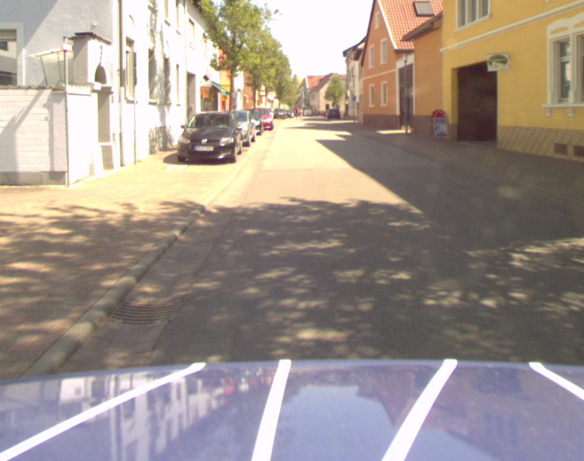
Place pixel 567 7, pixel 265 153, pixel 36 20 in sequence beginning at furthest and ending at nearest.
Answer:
pixel 265 153 → pixel 567 7 → pixel 36 20

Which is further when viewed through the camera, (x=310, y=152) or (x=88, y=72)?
(x=310, y=152)

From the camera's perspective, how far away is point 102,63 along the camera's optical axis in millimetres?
11047

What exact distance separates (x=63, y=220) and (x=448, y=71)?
18.7 meters

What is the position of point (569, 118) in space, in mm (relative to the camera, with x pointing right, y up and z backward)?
(7563, 3032, -13087)

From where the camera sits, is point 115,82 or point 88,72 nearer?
point 88,72

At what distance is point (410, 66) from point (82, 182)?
880 inches

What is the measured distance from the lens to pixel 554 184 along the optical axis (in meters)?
9.97

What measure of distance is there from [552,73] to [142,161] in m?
12.3

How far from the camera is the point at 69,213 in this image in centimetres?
785

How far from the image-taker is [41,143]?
931 centimetres

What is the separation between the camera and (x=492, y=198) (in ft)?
28.9

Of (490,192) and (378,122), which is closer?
(490,192)

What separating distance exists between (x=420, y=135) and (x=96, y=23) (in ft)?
55.5

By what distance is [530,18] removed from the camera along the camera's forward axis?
14.1 metres

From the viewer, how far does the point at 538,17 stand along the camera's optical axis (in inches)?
540

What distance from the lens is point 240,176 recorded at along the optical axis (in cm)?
1245

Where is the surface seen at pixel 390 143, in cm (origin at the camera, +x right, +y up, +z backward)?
(426, 376, -2092)

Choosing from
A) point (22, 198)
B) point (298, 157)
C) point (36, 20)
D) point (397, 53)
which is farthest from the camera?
point (397, 53)

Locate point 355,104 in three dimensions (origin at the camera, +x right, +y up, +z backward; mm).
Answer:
(7605, 15046, -57270)

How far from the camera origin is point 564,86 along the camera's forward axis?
44.7 ft

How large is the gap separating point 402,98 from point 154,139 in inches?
776

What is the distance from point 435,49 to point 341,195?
16.9 meters
